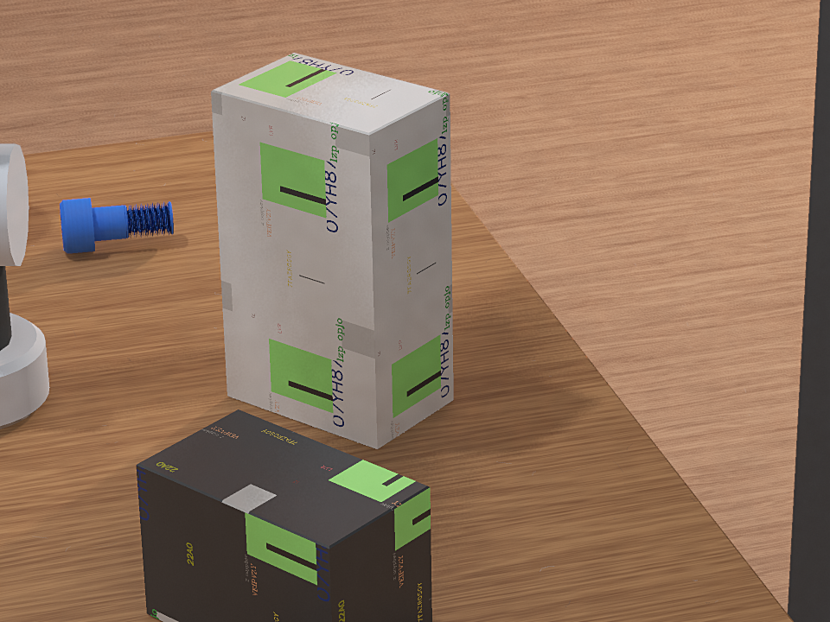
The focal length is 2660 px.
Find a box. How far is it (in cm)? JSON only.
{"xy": [335, 246], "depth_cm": 128.4}
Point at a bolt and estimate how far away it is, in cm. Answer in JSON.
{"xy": [109, 223], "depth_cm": 152.4}
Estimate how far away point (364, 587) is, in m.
1.115
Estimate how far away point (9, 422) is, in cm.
134.2
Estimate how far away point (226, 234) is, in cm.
132.8
